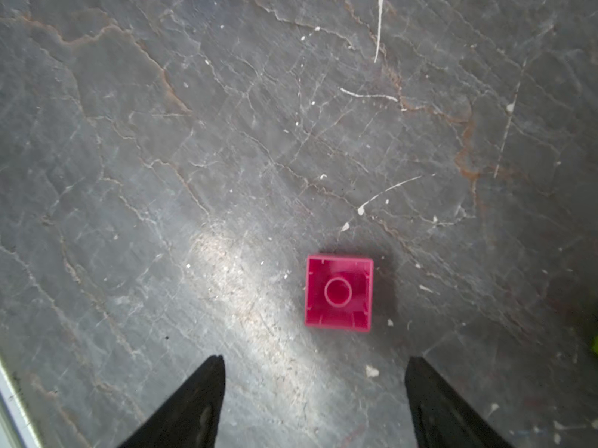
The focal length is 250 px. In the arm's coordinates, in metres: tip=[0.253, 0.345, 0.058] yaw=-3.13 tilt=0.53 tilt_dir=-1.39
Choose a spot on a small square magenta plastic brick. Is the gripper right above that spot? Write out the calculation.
Small square magenta plastic brick: pixel (338, 286)
Where the gripper would land: (330, 325)
Gap right in the image ≈ 0.005 m
Gap up in the image ≈ 0.024 m
Image right, in the arm's axes = (cos(yaw), sin(yaw)) = (cos(-3.13), sin(-3.13)) = (-1.000, -0.012)
Image up, in the arm's axes = (-sin(yaw), cos(yaw)) = (0.012, -1.000)
Move = gap right × image right + gap up × image up = 0.005 × (-1.000, -0.012) + 0.024 × (0.012, -1.000) = (-0.005, -0.024) m
New position = tip + move = (0.253, 0.345) + (-0.005, -0.024) = (0.248, 0.321) m
Distance to move = √((-0.005)² + (-0.024)²) = 0.025 m
Lined up (within 0.02 m)? 0.025 ≥ 0.02, so no
